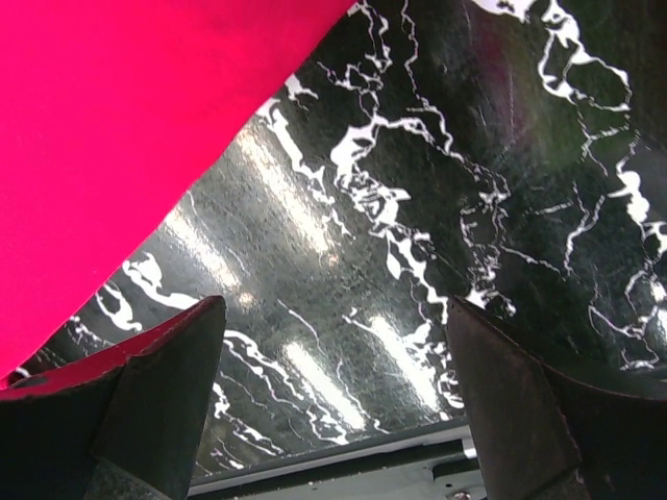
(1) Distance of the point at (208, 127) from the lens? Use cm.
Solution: About 18.1 centimetres
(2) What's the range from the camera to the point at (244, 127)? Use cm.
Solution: About 18.1 centimetres
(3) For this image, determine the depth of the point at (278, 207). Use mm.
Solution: About 203 millimetres
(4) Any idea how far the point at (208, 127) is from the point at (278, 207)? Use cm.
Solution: About 4.9 centimetres
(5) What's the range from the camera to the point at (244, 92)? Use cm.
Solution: About 17.1 centimetres
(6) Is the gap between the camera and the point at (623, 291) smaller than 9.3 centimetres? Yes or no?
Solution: No
